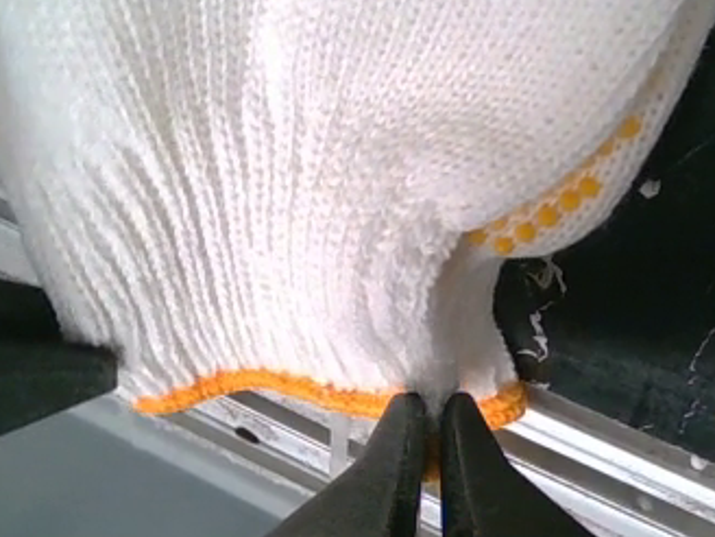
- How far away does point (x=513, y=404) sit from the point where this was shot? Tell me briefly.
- I'd estimate 15.9 centimeters.
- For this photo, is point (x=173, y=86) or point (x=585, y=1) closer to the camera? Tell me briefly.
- Point (x=585, y=1), it seems.
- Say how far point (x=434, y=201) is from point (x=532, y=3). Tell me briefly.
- roughly 3.2 centimeters
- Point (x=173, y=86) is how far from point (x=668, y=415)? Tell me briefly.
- Approximately 10.2 centimeters.
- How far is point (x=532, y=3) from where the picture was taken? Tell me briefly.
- The depth is 10.4 centimeters.
